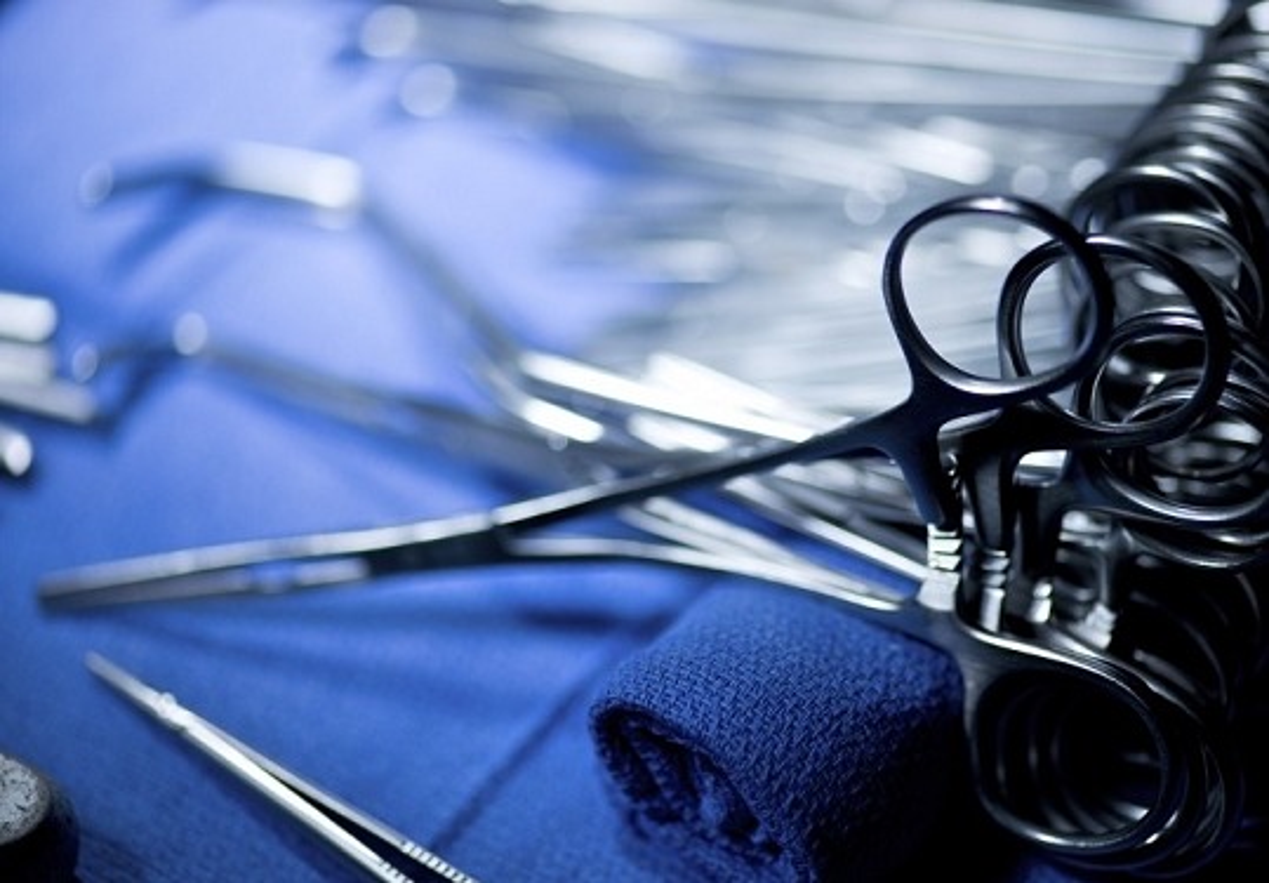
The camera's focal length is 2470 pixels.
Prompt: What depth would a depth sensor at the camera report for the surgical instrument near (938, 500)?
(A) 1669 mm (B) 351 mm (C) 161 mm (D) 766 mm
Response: (B)

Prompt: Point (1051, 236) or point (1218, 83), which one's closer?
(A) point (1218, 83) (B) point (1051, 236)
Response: (B)

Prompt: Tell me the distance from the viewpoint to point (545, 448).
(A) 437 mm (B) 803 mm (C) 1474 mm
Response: (A)

